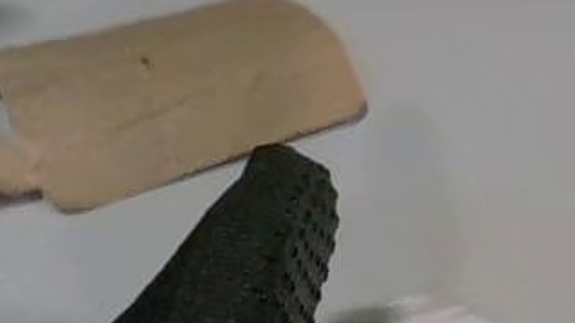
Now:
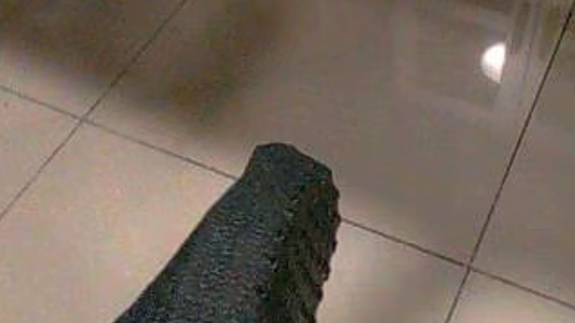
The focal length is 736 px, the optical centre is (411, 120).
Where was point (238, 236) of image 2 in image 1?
on the gripper
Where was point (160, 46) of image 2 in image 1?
hidden
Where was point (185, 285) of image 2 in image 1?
on the gripper
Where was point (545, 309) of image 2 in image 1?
out of view
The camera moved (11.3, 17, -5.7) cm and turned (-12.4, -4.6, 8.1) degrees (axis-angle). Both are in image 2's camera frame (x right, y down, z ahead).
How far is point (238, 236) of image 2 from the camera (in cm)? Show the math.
Same point in image 1: it moves with the camera, so can't triangulate
Depth ≈ 7.3 cm
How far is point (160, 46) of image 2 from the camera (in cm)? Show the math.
Same point in image 1: hidden, so can't triangulate
Depth ≈ 103.3 cm
